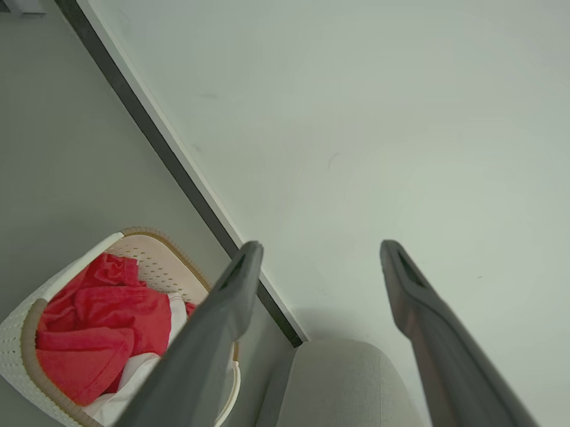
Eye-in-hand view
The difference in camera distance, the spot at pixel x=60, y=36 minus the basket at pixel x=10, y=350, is 284 millimetres.
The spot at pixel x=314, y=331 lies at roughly 901 millimetres from the camera.
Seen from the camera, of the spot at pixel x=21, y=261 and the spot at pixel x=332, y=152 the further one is the spot at pixel x=332, y=152.
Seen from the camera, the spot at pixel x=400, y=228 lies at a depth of 648 millimetres.
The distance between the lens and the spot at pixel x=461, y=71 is 474 millimetres.
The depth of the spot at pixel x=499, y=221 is 582 millimetres.
